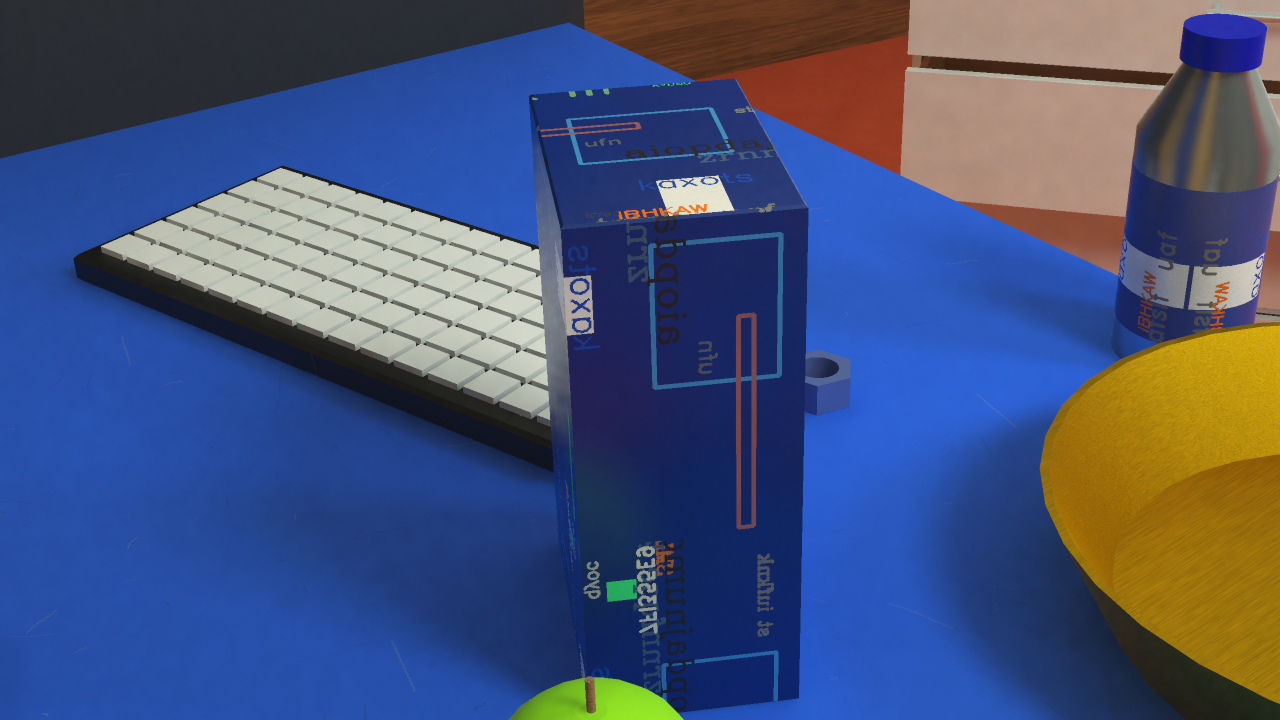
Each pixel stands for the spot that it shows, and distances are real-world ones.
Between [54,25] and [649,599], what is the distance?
58.8 cm

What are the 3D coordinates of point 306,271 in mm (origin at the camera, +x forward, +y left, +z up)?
(758, 150, 40)

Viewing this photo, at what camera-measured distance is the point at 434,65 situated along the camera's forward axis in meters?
1.039

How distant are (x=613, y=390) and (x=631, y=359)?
0.010m

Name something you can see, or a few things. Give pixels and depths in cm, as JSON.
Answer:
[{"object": "keyboard", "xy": [355, 299], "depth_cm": 72.8}, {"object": "bottle", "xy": [1200, 191], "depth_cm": 64.1}]

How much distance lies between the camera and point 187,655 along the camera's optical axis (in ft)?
1.797

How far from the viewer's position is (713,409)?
0.464 m

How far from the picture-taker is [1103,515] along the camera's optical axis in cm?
57.5

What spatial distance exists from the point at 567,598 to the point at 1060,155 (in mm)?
1447

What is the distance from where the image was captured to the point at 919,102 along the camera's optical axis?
1.912 m

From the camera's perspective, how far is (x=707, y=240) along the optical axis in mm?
439

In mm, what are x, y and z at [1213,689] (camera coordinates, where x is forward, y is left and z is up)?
(467, -159, -91)

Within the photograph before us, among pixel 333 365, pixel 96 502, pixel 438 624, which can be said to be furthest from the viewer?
pixel 333 365

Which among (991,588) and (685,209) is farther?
(991,588)

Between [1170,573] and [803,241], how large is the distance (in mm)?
207

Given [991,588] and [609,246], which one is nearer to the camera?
[609,246]

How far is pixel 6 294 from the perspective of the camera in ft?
2.563

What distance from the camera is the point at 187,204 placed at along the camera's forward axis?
865 mm
